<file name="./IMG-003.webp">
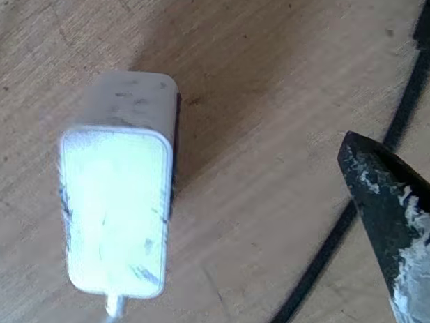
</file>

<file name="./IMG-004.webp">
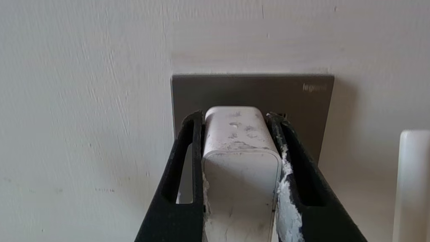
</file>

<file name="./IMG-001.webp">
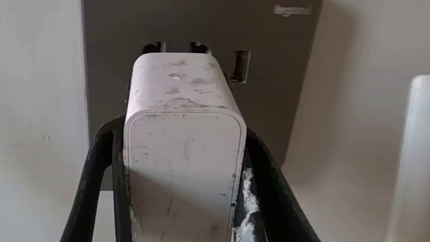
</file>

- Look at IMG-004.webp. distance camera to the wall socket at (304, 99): 15 centimetres
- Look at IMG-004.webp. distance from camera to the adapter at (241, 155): 9 centimetres
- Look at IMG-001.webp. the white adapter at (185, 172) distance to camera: 10 centimetres
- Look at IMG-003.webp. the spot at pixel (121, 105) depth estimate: 12 centimetres
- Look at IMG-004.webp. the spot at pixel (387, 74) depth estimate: 15 centimetres
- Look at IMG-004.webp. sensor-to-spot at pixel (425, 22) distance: 14 centimetres
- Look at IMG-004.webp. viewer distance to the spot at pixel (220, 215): 10 centimetres
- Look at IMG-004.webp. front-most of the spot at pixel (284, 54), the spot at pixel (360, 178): the spot at pixel (284, 54)
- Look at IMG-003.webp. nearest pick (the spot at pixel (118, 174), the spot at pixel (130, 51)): the spot at pixel (118, 174)
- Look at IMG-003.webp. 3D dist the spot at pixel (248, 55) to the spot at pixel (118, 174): 8 centimetres
